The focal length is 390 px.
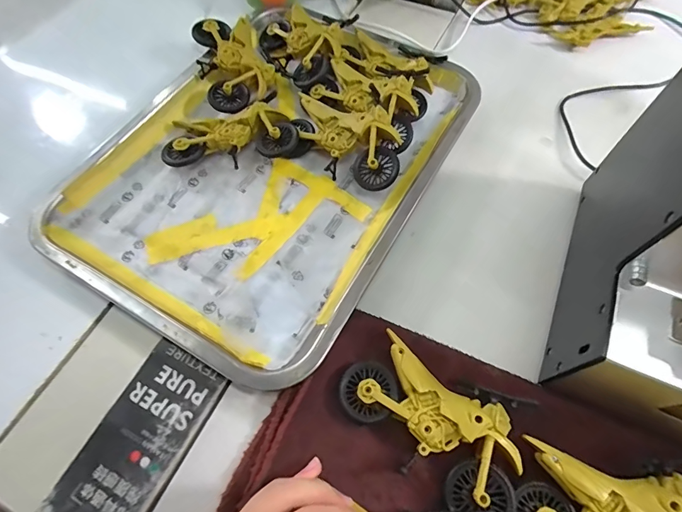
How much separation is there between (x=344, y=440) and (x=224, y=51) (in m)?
0.353

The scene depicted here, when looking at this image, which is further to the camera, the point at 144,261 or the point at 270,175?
the point at 270,175

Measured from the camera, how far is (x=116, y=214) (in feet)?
1.064

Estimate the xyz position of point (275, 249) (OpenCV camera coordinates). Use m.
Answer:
(-0.052, -0.005, 0.308)

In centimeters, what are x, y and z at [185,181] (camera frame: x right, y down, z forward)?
(-13.4, -6.4, 33.7)

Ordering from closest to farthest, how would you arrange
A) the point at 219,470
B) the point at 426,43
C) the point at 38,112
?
the point at 219,470, the point at 426,43, the point at 38,112

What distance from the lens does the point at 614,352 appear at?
0.644 feet

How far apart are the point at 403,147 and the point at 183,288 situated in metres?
0.215

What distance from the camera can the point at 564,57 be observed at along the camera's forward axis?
41.5cm

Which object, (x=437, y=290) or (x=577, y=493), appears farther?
(x=437, y=290)

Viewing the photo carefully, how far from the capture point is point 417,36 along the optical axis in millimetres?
437

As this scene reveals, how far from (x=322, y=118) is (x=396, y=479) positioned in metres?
0.280

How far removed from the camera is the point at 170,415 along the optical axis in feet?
0.848

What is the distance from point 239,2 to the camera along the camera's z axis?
521mm

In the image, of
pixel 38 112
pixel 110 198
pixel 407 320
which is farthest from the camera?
pixel 38 112

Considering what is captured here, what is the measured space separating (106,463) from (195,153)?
0.782ft

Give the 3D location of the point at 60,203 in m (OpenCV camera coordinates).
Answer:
(-0.222, -0.042, 0.310)

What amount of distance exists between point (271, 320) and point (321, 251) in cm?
6.6

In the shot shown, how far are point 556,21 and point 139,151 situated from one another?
46.0 centimetres

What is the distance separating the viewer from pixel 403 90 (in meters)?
0.342

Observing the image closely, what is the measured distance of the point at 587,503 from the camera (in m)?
0.217

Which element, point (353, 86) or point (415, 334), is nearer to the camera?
point (415, 334)

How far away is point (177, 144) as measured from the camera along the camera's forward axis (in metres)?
0.332
